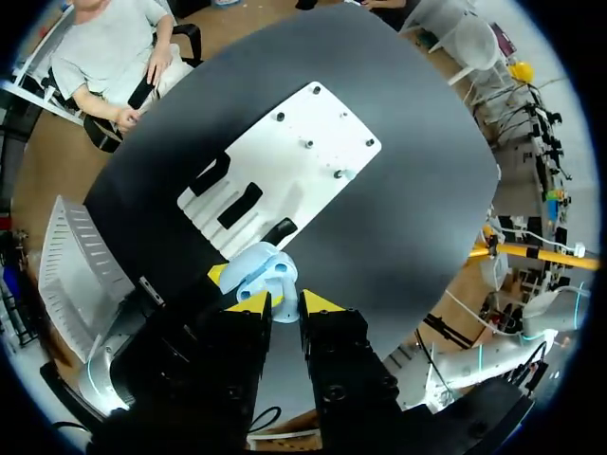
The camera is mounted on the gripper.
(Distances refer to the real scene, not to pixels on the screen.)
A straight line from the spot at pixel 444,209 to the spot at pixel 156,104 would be 58.6 centimeters long.
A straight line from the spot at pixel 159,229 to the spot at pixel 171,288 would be 9.7 centimeters long.
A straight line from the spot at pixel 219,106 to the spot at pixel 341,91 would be 20.9 centimeters long.
